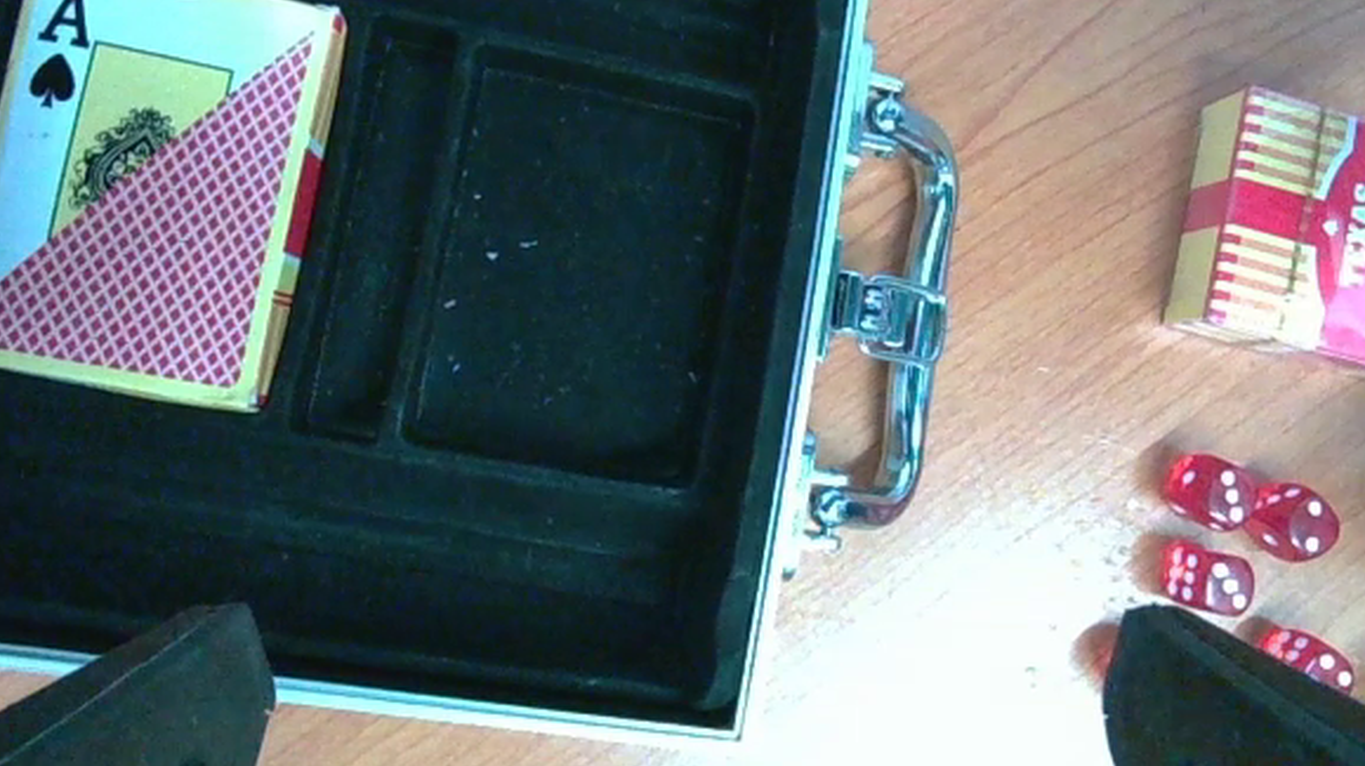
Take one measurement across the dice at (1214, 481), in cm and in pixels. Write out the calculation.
Real span ≈ 1.7 cm
Edges: (1196, 519), (1225, 460)
Span in pixels = √((1225 − 1196)² + (519 − 460)²) = 66 px
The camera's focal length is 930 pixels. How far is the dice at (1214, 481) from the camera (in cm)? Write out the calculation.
Distance = focal length × real span ÷ span in pixels = 930 × 1.7 ÷ 66 = 24.0 cm
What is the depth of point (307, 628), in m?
0.199
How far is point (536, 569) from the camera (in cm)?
22.0
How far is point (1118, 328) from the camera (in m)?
0.253
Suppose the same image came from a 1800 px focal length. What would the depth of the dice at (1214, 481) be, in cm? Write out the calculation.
Distance = focal length × real span ÷ span in pixels = 1800 × 1.7 ÷ 66 = 46.4 cm
